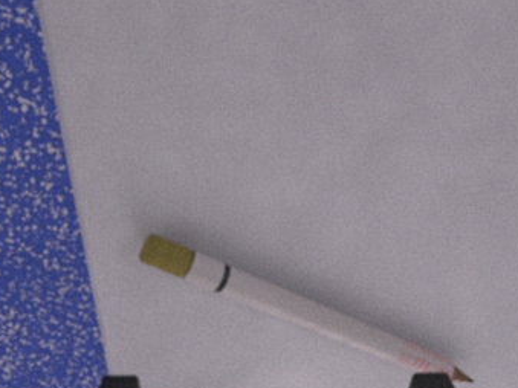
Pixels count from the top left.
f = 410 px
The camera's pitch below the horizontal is 62 deg.
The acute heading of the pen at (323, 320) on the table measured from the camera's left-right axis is 32 deg.
